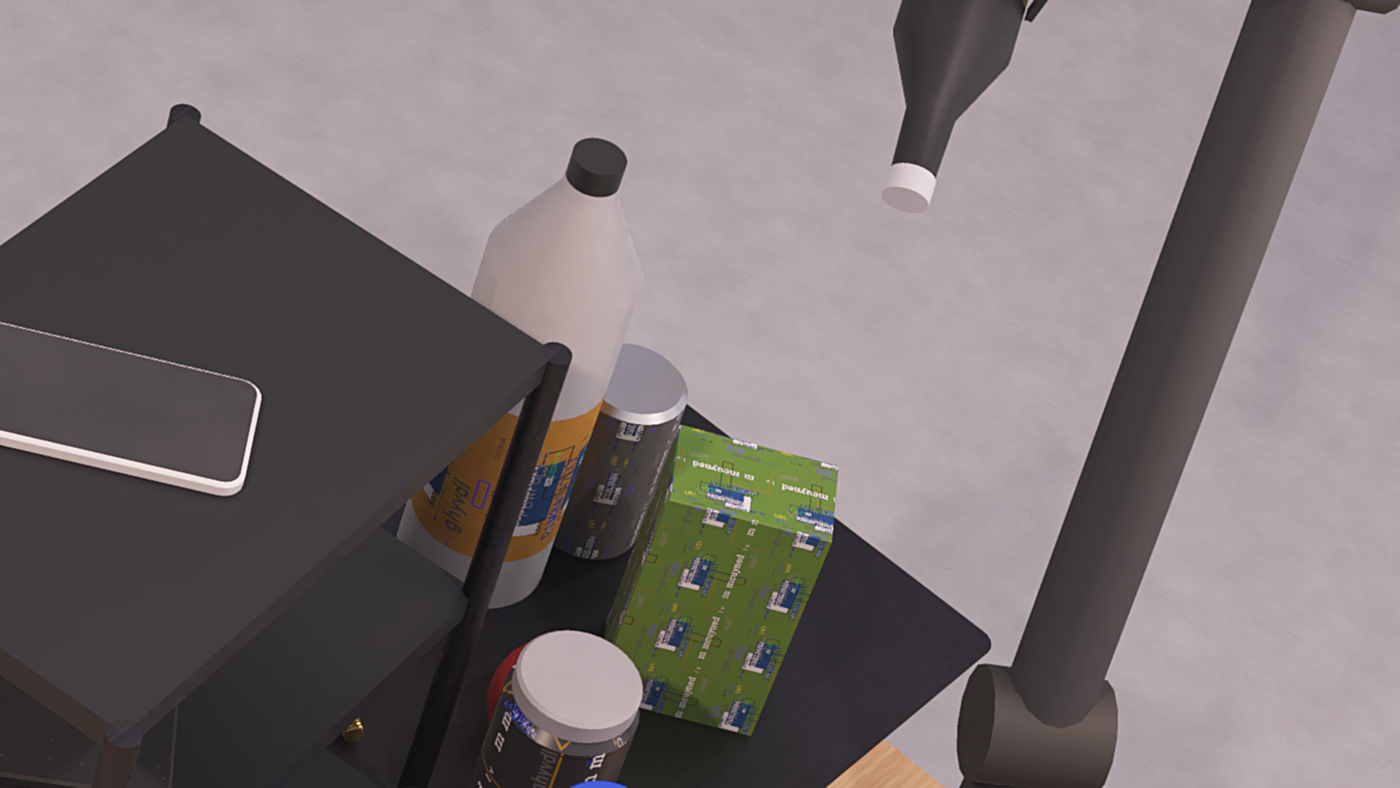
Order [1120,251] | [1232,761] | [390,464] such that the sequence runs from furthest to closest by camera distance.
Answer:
[1120,251] → [1232,761] → [390,464]

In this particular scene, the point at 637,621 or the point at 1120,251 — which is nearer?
the point at 637,621

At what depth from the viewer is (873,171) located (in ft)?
13.612

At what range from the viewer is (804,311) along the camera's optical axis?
395.4 cm

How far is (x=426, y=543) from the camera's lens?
7.287ft

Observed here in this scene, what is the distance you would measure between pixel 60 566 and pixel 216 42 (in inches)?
93.45

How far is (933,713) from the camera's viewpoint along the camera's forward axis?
3.594 meters

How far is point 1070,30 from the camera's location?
4.431 meters

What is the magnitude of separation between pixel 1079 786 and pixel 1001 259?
2.051 metres

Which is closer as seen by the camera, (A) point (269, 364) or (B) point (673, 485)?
(A) point (269, 364)

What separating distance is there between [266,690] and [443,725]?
16.7 centimetres

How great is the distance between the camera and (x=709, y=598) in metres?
2.153

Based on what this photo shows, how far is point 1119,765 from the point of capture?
361.0 centimetres

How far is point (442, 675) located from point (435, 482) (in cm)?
20.0

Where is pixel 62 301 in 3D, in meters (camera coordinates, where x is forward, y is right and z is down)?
(1.808, -0.297, -0.043)

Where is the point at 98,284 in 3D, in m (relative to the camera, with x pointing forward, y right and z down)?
(1.822, -0.282, -0.051)

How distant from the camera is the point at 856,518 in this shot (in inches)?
147.83
